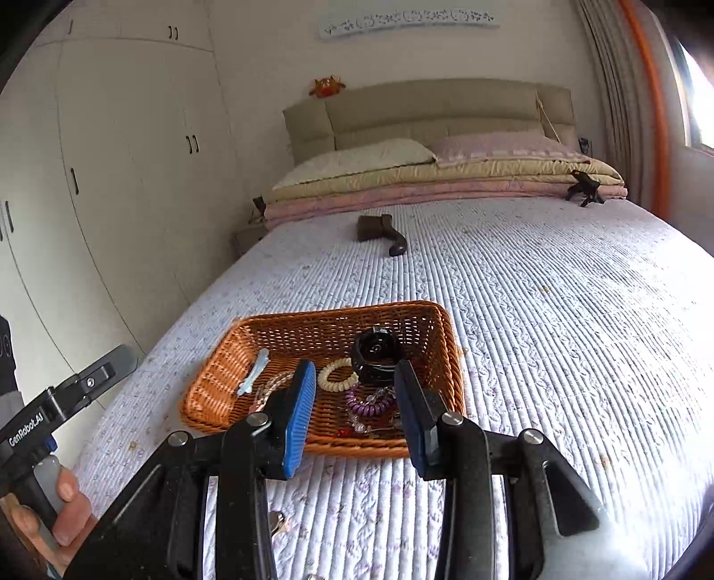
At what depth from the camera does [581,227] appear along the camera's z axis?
58.8 cm

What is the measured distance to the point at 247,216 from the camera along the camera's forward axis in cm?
189.7

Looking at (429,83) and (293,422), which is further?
(429,83)

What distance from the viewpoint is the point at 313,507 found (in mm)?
192

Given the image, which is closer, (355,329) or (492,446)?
(492,446)

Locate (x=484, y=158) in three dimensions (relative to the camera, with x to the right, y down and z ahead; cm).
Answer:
(51.5, -55.6, 91.6)

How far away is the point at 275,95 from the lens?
57.16 inches

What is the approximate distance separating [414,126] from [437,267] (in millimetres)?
1227

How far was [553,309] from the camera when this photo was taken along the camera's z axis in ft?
1.138

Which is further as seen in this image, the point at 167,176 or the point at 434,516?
the point at 167,176

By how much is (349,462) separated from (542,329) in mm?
301

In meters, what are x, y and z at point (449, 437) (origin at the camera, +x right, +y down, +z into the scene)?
(0.028, 0.042, 0.072)

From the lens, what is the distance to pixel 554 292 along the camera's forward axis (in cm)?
37.8

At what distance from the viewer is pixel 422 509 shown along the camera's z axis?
0.577ft

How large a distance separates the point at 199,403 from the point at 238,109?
2.068 metres

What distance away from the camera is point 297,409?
0.288 ft

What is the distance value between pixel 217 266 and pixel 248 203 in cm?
61.5
